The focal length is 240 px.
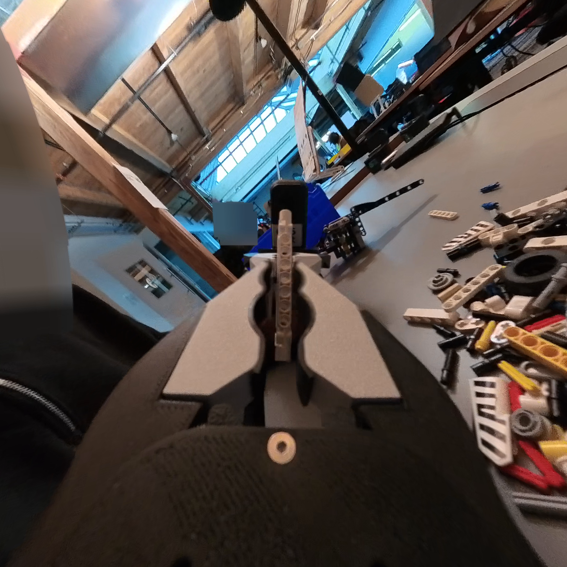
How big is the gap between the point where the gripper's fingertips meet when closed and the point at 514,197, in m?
0.220

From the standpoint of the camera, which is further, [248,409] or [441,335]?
[248,409]

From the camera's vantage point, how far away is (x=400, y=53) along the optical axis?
191.55 inches

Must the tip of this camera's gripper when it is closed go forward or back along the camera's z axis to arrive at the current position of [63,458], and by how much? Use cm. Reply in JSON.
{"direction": "forward", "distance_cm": 3.5}

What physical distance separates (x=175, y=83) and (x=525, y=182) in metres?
4.997

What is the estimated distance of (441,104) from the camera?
224.8 cm

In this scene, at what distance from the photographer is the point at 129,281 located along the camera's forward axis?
4320 mm

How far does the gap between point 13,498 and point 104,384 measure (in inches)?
4.18

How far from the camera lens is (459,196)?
0.916ft

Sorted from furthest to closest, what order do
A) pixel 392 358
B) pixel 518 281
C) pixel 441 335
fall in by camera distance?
1. pixel 441 335
2. pixel 518 281
3. pixel 392 358

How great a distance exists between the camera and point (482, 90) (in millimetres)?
557

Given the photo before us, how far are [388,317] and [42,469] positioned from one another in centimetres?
29.4

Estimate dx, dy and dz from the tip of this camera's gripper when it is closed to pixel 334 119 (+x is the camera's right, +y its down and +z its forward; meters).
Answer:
(0.339, -1.068, 1.419)

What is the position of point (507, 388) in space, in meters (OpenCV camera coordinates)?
(0.103, 0.048, 0.109)

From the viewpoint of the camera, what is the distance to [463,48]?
4.877ft

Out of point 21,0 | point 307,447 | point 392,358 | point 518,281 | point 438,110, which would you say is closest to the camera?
point 307,447

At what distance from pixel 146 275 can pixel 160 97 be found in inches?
121.55

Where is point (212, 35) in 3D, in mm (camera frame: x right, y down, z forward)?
(-1111, -3893, 3736)

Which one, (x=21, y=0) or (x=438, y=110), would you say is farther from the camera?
(x=438, y=110)

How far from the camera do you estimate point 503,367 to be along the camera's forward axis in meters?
0.117

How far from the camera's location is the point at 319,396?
0.071 metres

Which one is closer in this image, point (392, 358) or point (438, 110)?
point (392, 358)

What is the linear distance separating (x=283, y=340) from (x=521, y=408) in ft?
0.348

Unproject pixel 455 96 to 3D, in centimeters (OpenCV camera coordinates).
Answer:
(142.7, -155.1, 196.9)

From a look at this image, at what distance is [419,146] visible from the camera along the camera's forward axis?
53.5 centimetres

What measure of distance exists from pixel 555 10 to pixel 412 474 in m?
2.229

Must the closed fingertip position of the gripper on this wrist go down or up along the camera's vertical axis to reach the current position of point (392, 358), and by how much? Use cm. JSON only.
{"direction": "down", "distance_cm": 3.8}
